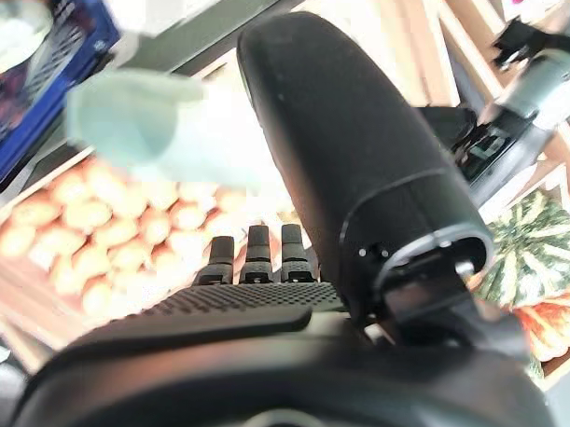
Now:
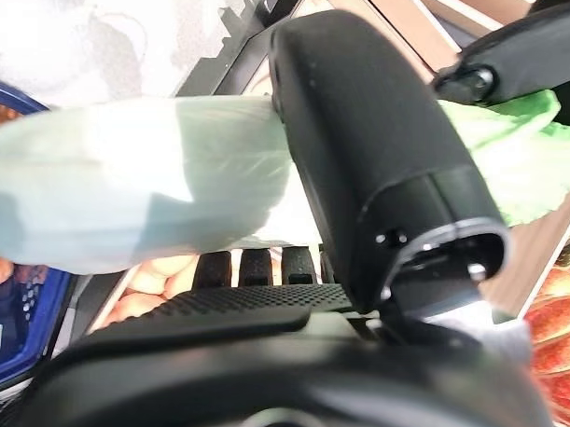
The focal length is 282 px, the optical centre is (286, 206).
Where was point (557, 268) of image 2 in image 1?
hidden
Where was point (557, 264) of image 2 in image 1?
hidden
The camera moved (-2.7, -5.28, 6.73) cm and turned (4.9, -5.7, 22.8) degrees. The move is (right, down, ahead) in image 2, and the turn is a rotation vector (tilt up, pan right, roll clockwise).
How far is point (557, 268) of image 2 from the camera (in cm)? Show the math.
Match in image 1: hidden, so can't triangulate
Estimated depth ≈ 38.3 cm
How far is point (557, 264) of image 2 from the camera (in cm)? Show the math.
Match in image 1: hidden, so can't triangulate
Estimated depth ≈ 38.7 cm
